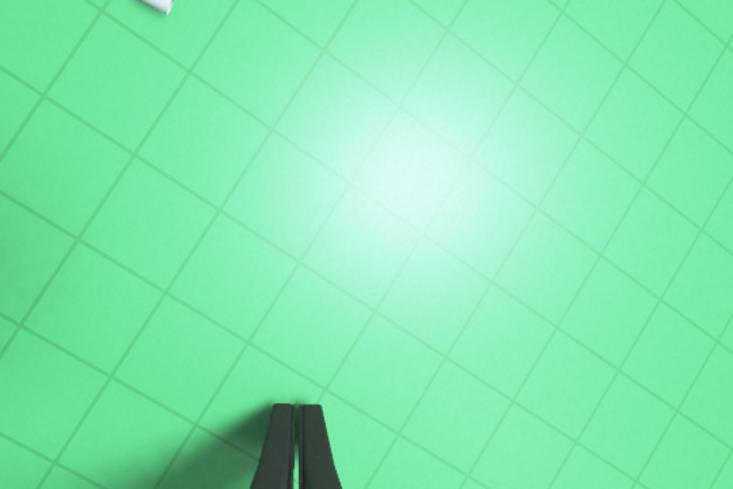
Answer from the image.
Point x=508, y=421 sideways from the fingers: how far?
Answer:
0.06 metres right
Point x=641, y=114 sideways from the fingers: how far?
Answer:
0.10 metres right
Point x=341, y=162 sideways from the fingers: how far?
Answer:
0.01 metres right
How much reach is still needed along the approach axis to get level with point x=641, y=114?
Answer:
0.04 metres
